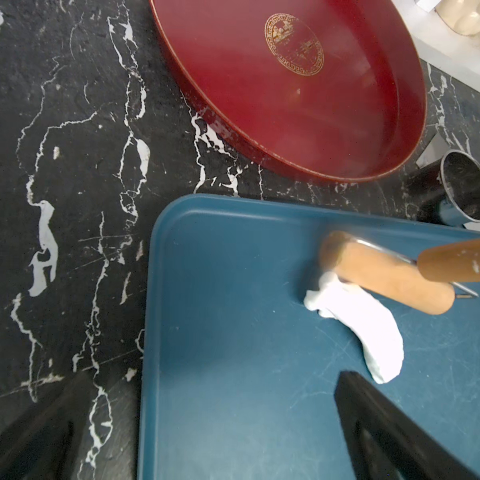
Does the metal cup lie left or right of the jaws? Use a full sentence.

The side of the gripper that the metal cup is on is the right.

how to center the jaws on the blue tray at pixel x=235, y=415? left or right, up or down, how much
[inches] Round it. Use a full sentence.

For the TCP to aim directly at the blue tray, the required in-plane correction is 0 in to the right and 3 in down.

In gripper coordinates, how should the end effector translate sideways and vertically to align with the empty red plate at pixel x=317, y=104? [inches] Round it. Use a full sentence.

The alignment correction needed for the empty red plate at pixel x=317, y=104 in the gripper frame is 4 in to the right and 3 in up.

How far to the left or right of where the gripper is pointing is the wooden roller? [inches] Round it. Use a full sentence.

The left/right gap between the gripper fingers and the wooden roller measures 5 in to the right.

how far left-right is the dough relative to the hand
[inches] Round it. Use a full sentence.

The left/right gap between the gripper fingers and the dough measures 4 in to the right.

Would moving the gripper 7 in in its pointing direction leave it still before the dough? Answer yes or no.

No.

